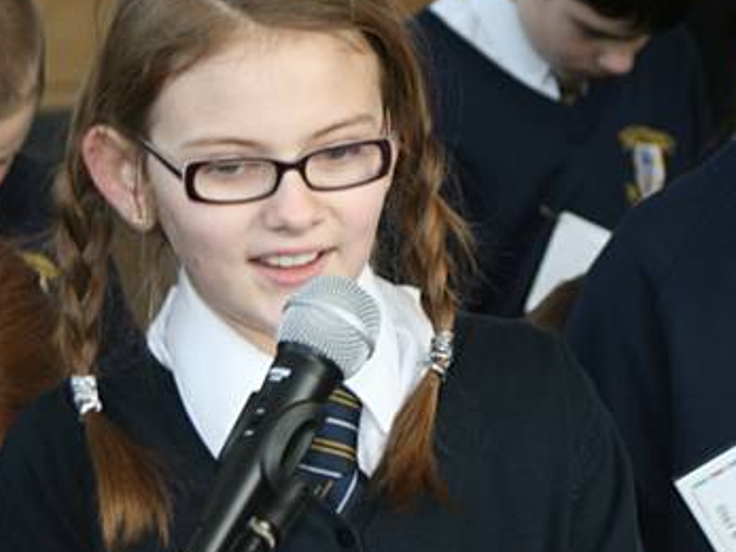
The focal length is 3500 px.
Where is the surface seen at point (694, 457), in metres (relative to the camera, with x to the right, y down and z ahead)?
(0.31, 0.17, 3.31)

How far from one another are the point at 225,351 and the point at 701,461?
23.6 inches

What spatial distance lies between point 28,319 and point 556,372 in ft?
3.07

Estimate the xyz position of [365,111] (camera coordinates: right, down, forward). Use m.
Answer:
(0.00, -0.13, 2.86)

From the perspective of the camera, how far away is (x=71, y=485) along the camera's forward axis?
9.39 ft

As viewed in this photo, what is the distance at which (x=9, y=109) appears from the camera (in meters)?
4.88

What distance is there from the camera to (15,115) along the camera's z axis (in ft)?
16.1

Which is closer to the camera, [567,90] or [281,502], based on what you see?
[281,502]

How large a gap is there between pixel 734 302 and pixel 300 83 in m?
0.70

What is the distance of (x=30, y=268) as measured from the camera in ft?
12.8

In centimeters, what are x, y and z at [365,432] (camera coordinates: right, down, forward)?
(0, 13, 288)

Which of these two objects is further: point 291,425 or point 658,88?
point 658,88

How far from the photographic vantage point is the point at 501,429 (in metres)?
2.91

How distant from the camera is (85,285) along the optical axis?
3048 mm

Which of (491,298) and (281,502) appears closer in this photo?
(281,502)

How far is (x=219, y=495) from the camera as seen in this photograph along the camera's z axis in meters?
2.06

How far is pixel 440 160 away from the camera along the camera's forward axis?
3.15m

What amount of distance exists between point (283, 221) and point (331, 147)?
9 cm

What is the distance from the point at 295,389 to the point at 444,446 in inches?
29.9

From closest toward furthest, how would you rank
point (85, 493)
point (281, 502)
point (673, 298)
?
1. point (281, 502)
2. point (85, 493)
3. point (673, 298)

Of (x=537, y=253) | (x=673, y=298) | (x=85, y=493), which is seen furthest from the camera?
(x=537, y=253)

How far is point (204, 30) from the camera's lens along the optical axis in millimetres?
2884

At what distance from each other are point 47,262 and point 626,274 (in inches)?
41.7
